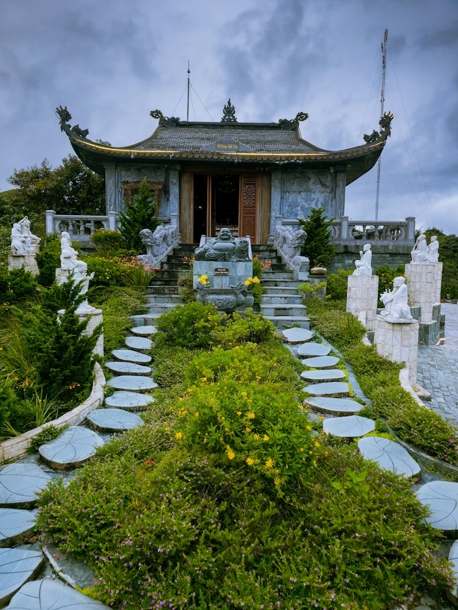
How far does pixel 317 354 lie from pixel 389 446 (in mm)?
2714

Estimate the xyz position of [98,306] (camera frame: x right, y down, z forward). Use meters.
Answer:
(-2.93, 0.03, 7.94)

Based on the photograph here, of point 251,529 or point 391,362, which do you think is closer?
point 251,529

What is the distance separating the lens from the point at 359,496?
8.32 feet

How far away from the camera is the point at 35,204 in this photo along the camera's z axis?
21.0 metres

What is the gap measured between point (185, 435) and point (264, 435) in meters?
0.70

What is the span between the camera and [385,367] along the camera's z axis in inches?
224

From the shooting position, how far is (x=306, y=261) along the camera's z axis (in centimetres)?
1002

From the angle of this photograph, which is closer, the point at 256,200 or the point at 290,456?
the point at 290,456

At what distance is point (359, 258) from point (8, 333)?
11.8 meters

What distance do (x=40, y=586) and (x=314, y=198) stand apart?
1490cm

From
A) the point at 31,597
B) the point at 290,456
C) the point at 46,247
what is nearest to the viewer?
the point at 31,597

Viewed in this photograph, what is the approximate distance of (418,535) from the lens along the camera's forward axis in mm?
2344

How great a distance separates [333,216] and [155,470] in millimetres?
13920

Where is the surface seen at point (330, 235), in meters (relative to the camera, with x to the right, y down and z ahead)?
(3.76, -2.55, 13.02)

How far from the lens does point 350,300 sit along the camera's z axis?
8.85 m

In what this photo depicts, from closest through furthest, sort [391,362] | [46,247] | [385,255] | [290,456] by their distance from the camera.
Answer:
1. [290,456]
2. [391,362]
3. [46,247]
4. [385,255]

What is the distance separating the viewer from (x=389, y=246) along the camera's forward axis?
13.4 m

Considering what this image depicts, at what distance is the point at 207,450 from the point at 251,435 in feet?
1.33

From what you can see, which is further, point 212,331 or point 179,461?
point 212,331

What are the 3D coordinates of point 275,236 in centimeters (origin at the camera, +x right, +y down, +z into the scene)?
(168, -247, 1276)

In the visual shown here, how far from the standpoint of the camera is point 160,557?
2.16 m

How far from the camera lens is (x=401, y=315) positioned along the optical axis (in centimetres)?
589
